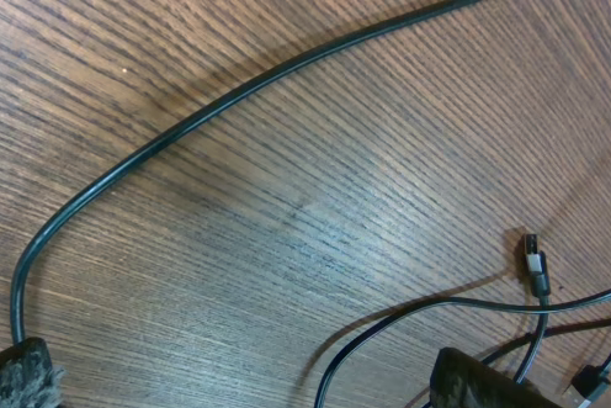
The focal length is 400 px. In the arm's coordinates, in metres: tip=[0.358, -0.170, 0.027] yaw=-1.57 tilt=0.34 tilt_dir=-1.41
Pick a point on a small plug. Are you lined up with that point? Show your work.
Small plug: at (589, 383)
Going straight down, the gripper lands at: (203, 280)
Offset right in the image ~ 0.238 m
Offset up in the image ~ -0.116 m
Image right, in the arm's axes = (cos(yaw), sin(yaw)) = (cos(-1.57), sin(-1.57)) = (0.001, -1.000)
Image up, in the arm's axes = (-sin(yaw), cos(yaw)) = (1.000, 0.001)
Move = offset right * image right + offset up * image up = 0.238 * (0.001, -1.000) + (-0.116) * (1.000, 0.001) = (-0.116, -0.238) m
New position = tip + move = (0.358, -0.170) + (-0.116, -0.238) = (0.242, -0.408) m
Distance to move = sqrt((-0.116)**2 + (-0.238)**2) = 0.265 m
Lined up (within 0.02 m)? 0.265 >= 0.02, so no
